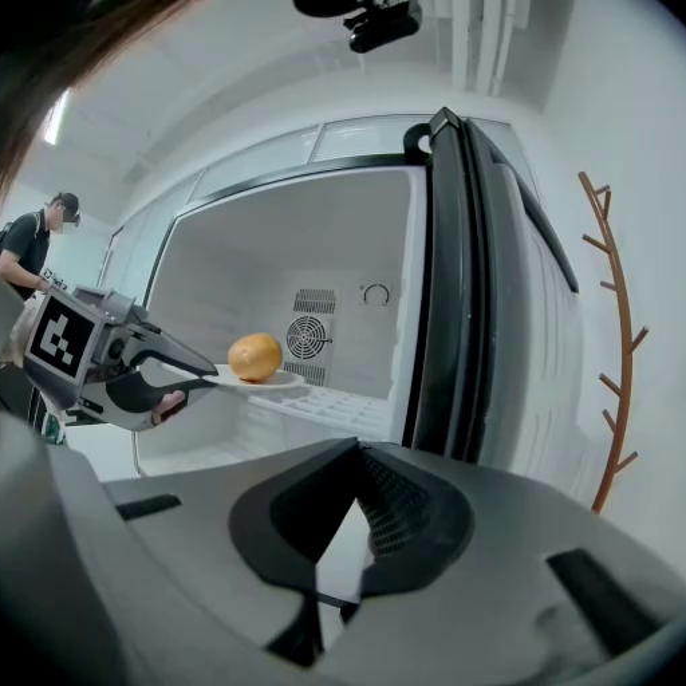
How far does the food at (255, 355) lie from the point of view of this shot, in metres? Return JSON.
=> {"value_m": 0.223}
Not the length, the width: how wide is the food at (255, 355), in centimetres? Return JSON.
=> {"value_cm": 6.4}
